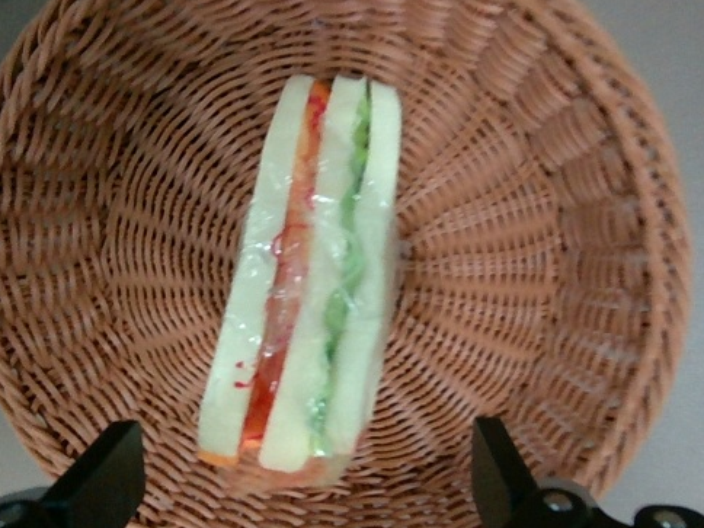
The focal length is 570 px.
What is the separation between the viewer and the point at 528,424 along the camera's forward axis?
25.7cm

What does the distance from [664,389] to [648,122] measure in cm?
10.3

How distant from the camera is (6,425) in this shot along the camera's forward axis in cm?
32.2

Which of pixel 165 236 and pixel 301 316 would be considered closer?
pixel 301 316

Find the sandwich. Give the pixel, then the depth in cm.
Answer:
(309, 274), 18.2 cm

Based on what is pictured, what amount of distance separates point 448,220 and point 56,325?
0.609 ft

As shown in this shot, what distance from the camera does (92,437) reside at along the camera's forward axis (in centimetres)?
27.1

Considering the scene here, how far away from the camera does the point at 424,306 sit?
26.1 cm

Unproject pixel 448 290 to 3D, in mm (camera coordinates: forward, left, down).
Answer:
(256, -44, 12)

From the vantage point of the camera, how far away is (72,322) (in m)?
0.273

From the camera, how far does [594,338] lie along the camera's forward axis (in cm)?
23.6

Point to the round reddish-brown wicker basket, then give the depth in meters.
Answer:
(530, 198), 0.244 meters

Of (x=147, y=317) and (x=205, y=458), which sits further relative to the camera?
(x=147, y=317)

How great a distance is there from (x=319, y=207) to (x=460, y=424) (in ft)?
0.476

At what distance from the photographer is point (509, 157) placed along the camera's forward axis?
9.51 inches

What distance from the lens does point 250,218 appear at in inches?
7.55

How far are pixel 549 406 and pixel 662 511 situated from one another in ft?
0.506

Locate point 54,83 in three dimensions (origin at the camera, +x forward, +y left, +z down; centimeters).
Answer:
(22.7, 11.7, -7.1)

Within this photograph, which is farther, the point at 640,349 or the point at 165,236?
the point at 165,236
